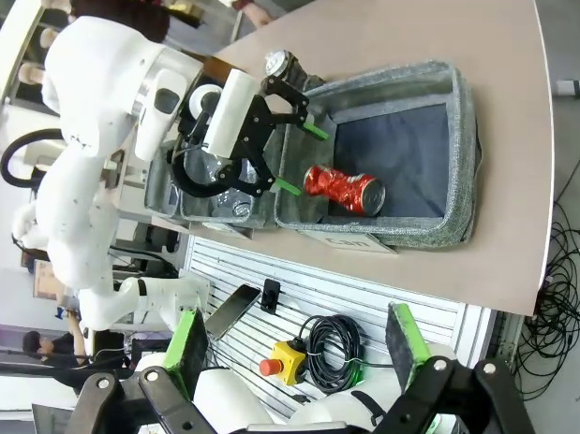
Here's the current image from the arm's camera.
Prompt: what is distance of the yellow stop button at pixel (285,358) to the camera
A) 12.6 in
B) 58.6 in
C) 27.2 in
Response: C)

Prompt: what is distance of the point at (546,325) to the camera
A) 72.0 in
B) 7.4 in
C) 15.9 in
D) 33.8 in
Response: D)

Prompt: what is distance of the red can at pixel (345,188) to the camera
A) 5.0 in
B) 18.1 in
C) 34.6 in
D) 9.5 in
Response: B)

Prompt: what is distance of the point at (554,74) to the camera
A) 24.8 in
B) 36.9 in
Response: B)

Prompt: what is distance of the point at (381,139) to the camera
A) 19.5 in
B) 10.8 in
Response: A)

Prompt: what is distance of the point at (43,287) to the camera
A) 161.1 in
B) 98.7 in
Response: B)

